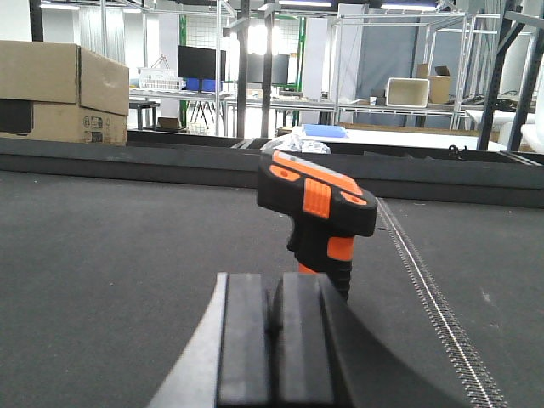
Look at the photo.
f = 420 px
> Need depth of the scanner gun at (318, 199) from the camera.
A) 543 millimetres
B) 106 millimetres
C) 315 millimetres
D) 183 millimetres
C)
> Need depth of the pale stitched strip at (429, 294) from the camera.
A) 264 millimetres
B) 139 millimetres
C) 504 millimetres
C)
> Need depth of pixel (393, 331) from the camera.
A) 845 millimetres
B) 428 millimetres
B)
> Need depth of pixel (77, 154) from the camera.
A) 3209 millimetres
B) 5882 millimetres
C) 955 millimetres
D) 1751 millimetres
C)
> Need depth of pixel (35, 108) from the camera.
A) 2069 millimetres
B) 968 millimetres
B)
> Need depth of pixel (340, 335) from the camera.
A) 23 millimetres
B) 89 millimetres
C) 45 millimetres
B)
